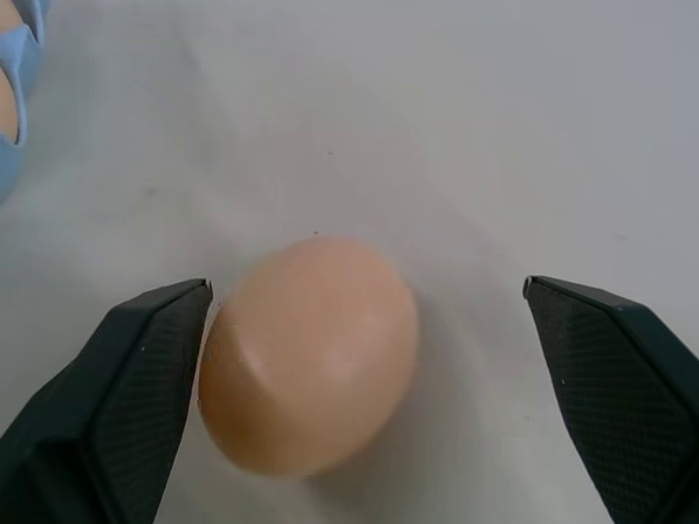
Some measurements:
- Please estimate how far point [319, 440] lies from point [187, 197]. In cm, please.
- approx 9.6 cm
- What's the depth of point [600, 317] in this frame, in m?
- 0.075 m from the camera.
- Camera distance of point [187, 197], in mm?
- 149 mm from the camera.
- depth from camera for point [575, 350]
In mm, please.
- I'd say 82 mm.
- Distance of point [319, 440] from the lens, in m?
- 0.086 m or so.
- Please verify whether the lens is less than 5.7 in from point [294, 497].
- Yes.
